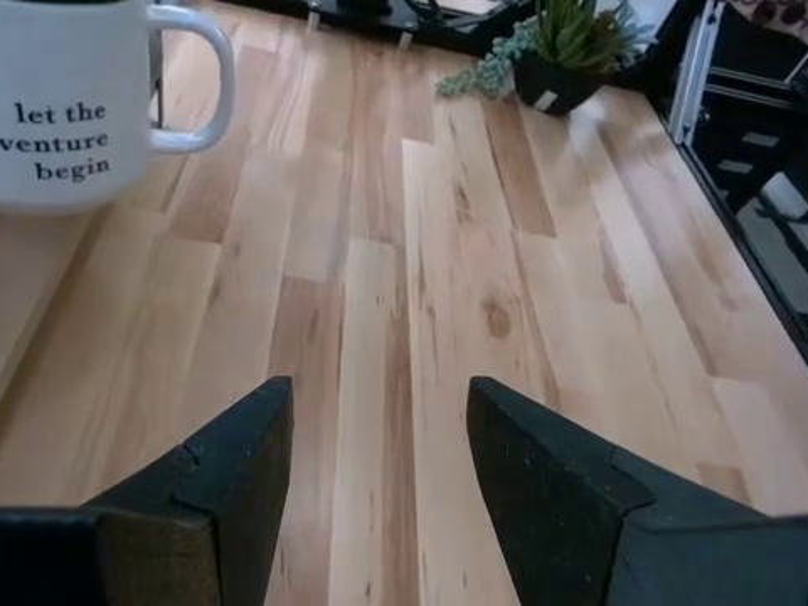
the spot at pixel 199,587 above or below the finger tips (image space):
Below
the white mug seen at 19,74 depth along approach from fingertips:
119 mm
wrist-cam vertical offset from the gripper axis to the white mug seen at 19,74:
Up 68 mm
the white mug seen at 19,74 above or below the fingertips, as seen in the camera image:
Above
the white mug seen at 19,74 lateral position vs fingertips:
Left 128 mm
